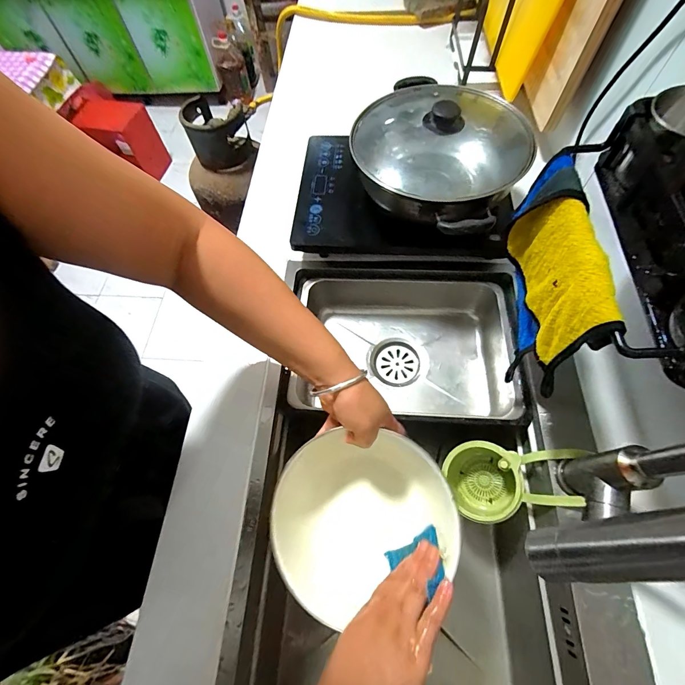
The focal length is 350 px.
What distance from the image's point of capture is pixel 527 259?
417mm

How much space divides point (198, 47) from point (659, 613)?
9.298 feet

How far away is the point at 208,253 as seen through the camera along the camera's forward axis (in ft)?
1.12

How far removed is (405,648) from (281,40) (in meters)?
1.59

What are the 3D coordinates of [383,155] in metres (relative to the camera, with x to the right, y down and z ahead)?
(0.060, -0.272, 0.511)

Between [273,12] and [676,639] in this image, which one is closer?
[676,639]

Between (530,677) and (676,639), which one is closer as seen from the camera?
(676,639)

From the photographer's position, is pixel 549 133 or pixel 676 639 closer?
pixel 676 639

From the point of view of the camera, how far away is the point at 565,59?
23.79 inches

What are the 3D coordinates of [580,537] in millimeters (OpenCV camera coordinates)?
(104, 85, 153)

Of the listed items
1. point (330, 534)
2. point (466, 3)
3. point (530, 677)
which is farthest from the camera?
point (466, 3)

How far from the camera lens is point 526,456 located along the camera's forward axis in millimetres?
463

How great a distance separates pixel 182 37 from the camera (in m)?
1.98

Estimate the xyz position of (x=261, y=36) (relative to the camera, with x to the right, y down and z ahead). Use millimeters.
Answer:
(-487, -1843, 2120)

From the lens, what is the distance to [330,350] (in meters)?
0.36

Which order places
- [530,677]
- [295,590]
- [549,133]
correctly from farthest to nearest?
[549,133], [530,677], [295,590]

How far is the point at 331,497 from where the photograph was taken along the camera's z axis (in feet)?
1.47

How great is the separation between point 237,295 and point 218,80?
2460mm

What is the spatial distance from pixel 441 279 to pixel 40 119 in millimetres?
517

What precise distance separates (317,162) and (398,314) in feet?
1.04

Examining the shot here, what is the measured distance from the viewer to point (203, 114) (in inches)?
46.76

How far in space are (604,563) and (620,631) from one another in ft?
1.19

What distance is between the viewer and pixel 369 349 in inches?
25.12
